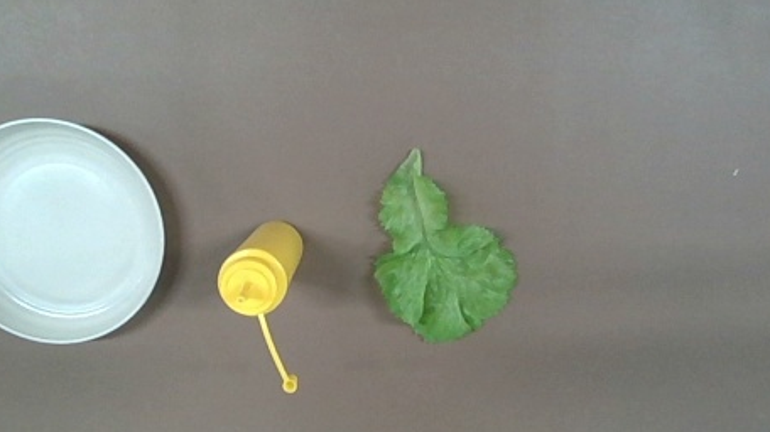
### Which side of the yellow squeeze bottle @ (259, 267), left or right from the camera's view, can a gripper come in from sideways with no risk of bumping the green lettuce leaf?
Left.

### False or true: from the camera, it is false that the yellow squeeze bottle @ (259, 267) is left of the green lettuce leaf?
False.

